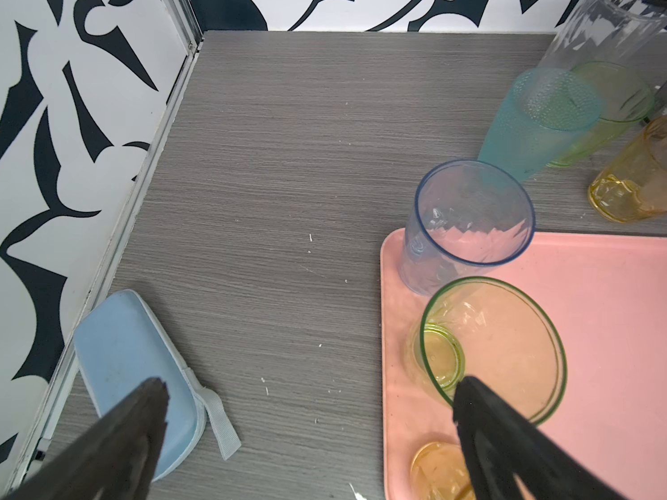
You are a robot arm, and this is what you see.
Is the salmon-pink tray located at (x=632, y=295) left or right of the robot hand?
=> right
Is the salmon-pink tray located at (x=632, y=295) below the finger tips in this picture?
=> no
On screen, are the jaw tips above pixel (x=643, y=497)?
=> yes
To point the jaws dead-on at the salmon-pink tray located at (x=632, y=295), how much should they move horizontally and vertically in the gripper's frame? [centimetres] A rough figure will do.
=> 35 to the right, 12 down
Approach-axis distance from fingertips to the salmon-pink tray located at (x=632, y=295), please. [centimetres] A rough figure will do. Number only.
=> 19
